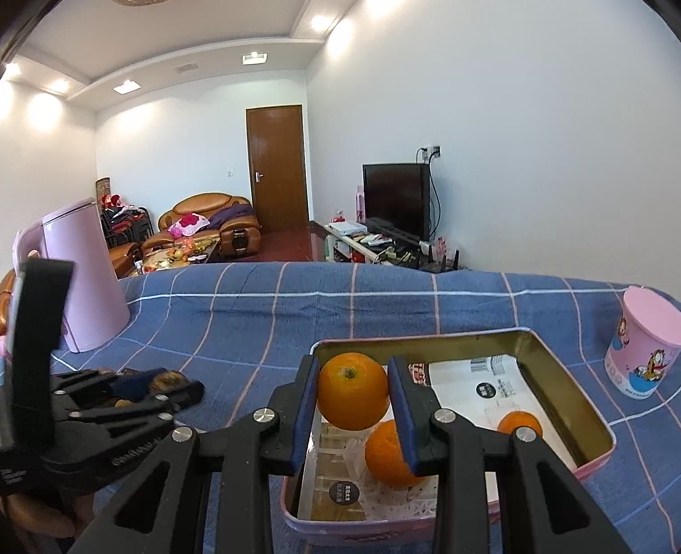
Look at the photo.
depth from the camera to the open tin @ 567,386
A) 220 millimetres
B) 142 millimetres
B
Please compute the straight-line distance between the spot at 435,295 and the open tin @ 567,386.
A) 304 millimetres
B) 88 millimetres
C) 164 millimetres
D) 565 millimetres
C
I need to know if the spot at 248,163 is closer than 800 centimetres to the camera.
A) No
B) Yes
B
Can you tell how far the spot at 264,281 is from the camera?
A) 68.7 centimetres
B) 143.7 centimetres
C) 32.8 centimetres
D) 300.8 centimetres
C
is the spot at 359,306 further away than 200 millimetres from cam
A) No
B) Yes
B
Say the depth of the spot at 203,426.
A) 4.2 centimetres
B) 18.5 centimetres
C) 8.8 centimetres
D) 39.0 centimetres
B
